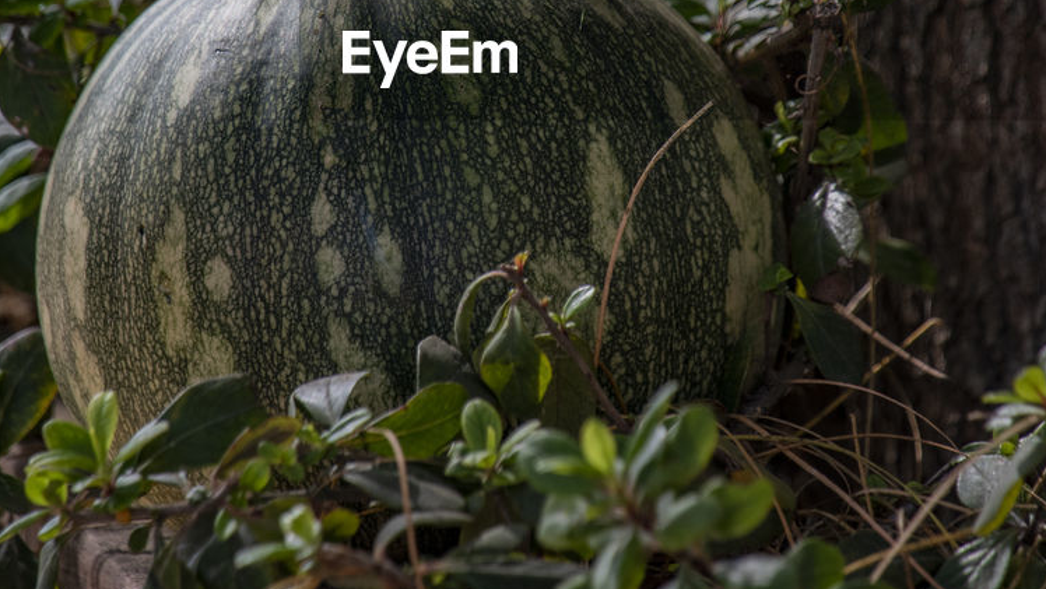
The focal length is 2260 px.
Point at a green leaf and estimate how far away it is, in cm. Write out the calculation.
Position in the image: (18, 389)
Edges: (0, 453), (32, 326)
Size in pixels = sqrt((32 - 0)^2 + (453 - 326)^2) = 131 px
True size ≈ 3.8 cm
Depth = focal length * true size / size in pixels = 2260 * 3.8 / 131 = 65.6 cm
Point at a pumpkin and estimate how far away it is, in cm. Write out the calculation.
Position in the image: (411, 153)
Edges: (45, 196), (733, 88)
Size in pixels = sqrt((733 - 45)^2 + (196 - 88)^2) = 696 px
True size ≈ 18.5 cm
Depth = focal length * true size / size in pixels = 2260 * 18.5 / 696 = 60.1 cm
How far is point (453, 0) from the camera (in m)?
0.611
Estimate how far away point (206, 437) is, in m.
0.551
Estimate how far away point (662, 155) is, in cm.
60.6
